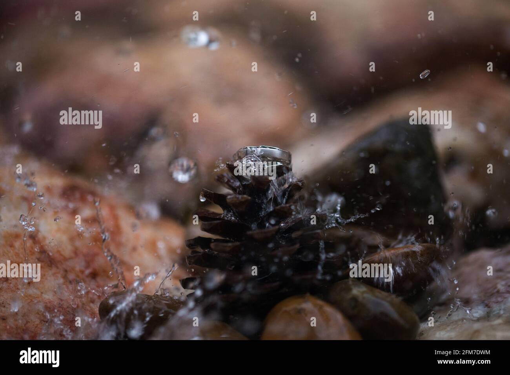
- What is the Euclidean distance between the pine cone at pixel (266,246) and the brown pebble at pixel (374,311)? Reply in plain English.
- The brown pebble at pixel (374,311) lies at a distance from the pine cone at pixel (266,246) of about 1.5 in.
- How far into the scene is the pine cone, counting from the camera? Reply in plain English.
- The pine cone appears at a camera distance of 6.8 in.
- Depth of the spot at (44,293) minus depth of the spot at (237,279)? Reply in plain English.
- The distance from the camera to the spot at (44,293) exceeds that to the spot at (237,279) by 2.6 in.
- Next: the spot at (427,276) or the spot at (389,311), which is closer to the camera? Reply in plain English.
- Measured from the camera, the closer of the spot at (427,276) and the spot at (389,311) is the spot at (389,311).
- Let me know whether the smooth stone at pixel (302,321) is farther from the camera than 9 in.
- No.
